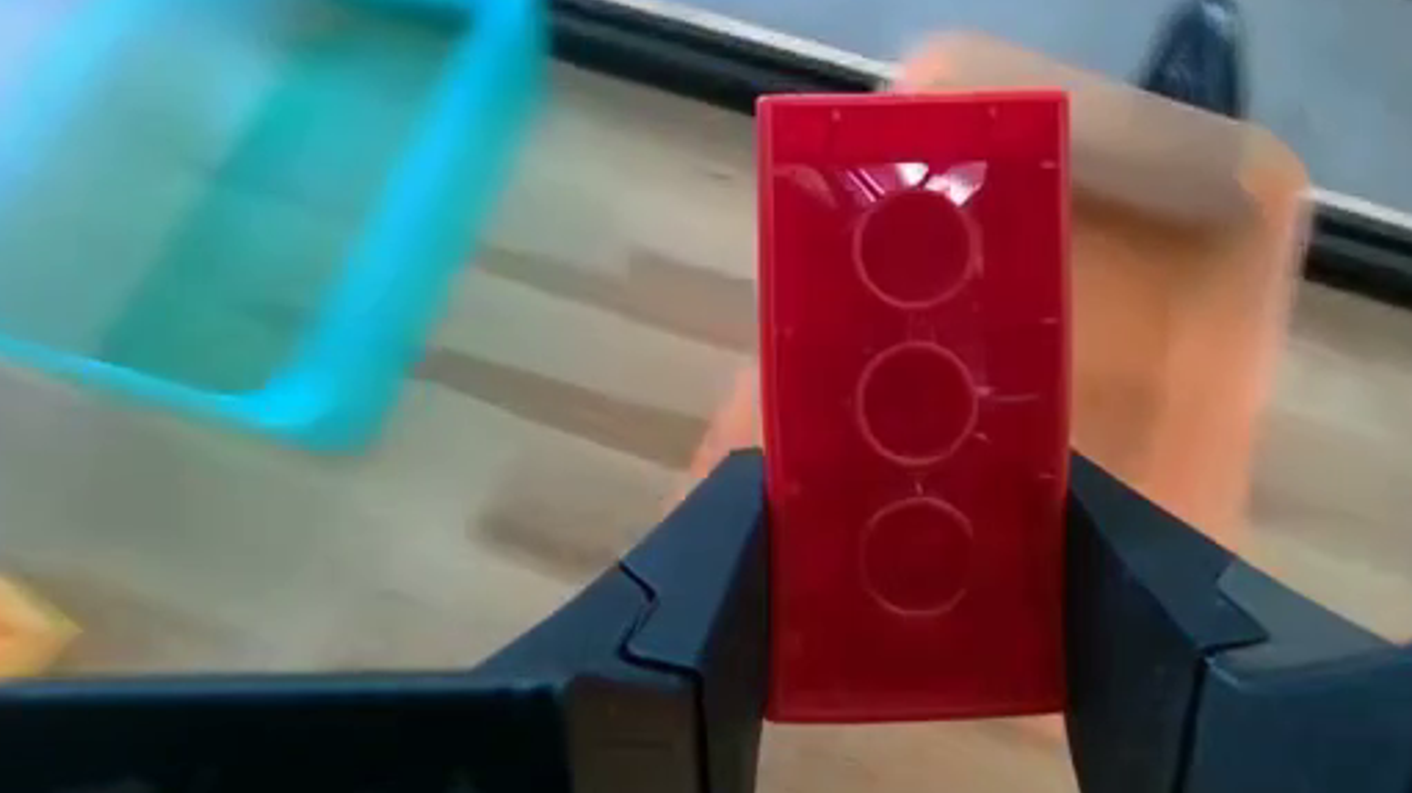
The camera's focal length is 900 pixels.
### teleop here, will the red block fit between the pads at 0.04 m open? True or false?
true

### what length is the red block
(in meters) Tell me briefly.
Approximately 0.062 m.

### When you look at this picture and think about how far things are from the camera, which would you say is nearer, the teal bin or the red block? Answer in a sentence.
The red block is in front.

